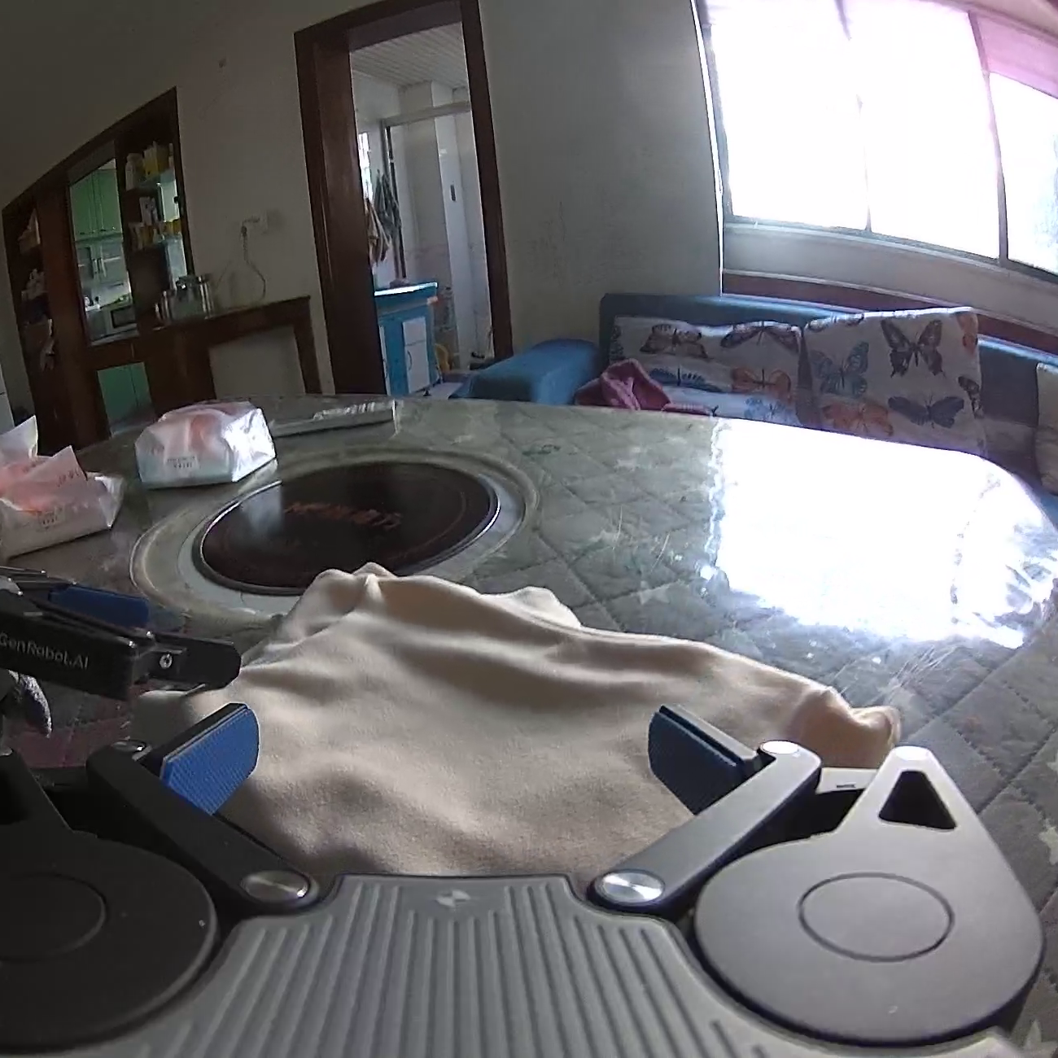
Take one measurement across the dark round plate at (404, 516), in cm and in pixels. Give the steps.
Real size ≈ 23.6 cm
Opposite edges: (195, 551), (496, 497)
Size in the image = √((496 − 195)² + (551 − 497)²) = 306 px
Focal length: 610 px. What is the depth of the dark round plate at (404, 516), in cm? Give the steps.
Depth = focal length × real size ÷ size in the image = 610 × 23.6 ÷ 306 = 47.0 cm
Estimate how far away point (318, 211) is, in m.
2.260
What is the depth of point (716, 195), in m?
1.616
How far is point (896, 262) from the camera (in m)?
1.800
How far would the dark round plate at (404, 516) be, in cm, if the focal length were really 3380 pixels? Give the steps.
Depth = focal length × real size ÷ size in the image = 3380 × 23.6 ÷ 306 = 260.7 cm
